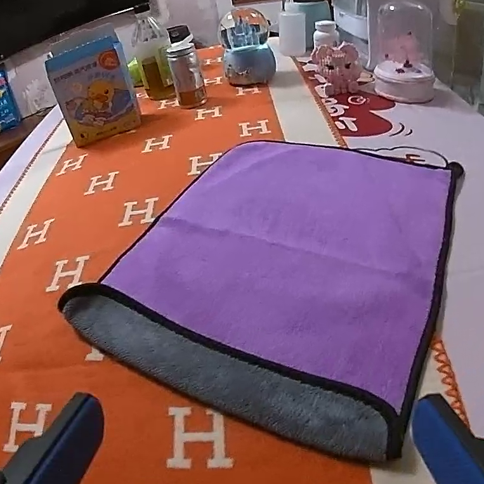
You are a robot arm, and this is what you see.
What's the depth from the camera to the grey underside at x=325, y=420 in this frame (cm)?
Around 23.3 cm.

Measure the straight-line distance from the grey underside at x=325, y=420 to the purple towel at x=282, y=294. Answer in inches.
The distance is about 4.5 in.

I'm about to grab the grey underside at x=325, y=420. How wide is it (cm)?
The grey underside at x=325, y=420: about 3.9 cm.

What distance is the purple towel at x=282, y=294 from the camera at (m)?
Roughly 0.315 m from the viewpoint.

